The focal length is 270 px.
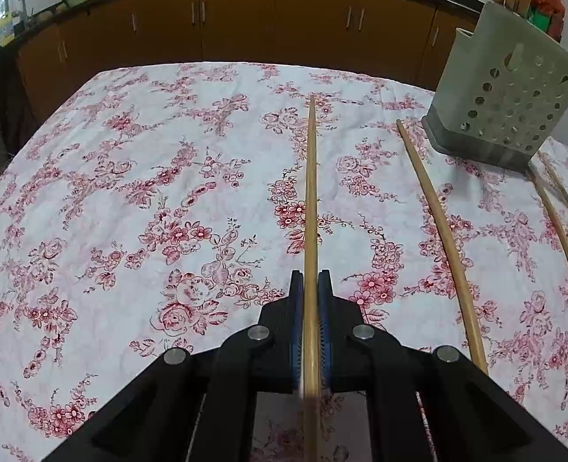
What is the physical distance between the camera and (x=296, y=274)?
0.123m

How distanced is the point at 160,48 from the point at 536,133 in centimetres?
160.3

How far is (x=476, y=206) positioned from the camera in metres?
0.169

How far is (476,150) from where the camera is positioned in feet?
0.648

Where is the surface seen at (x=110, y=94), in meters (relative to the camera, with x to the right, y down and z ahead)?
(-0.212, -0.154, 0.246)

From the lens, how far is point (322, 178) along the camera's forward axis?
17.7 centimetres

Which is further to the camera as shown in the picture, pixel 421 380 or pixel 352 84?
pixel 352 84

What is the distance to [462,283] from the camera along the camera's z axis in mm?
130

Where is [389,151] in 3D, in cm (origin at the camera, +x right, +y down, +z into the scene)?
(8.3, -6.3, 19.9)

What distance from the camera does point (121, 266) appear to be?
0.132 m

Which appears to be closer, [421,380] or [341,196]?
[421,380]

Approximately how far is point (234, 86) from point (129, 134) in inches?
4.57

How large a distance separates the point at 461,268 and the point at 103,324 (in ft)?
0.661

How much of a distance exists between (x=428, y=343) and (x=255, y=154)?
0.531ft

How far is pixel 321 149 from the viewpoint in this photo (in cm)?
19.5

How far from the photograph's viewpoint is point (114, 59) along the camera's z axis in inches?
45.49

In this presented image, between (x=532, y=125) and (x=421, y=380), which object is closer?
(x=421, y=380)
